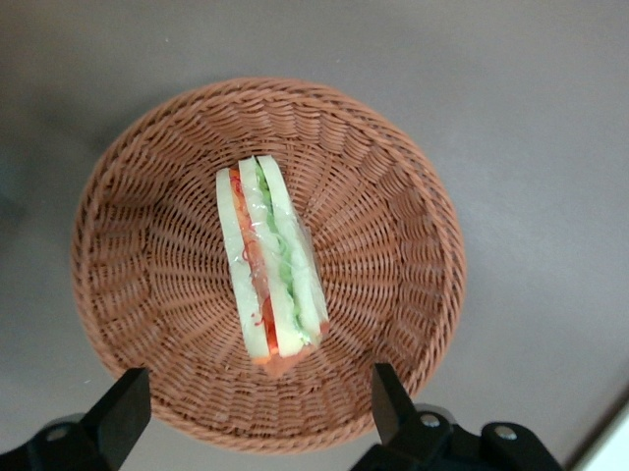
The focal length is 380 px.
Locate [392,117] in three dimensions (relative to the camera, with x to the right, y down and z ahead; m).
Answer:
(0.061, -0.100, 0.308)

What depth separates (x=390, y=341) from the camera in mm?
323

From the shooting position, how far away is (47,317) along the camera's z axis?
0.34 meters

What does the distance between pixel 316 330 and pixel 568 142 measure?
0.861 ft

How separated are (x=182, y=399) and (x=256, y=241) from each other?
17.1 centimetres

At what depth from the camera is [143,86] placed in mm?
302

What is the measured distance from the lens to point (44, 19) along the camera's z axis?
292 millimetres

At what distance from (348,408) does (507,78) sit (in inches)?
11.74

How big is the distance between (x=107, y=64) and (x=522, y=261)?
1.255ft

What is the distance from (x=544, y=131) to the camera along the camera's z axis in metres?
0.31

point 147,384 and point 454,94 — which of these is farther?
point 454,94

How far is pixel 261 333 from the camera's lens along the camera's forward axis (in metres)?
0.22

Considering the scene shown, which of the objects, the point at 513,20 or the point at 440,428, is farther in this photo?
the point at 513,20

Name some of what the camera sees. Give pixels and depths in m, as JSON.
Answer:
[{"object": "sandwich", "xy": [270, 265], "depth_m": 0.236}, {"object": "basket", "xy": [413, 226], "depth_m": 0.295}]

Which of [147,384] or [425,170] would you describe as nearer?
[147,384]

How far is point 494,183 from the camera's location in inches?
12.60

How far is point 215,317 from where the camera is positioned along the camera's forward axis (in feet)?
1.08

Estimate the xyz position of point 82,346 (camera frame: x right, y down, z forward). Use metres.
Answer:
(-0.218, 0.099, 0.351)
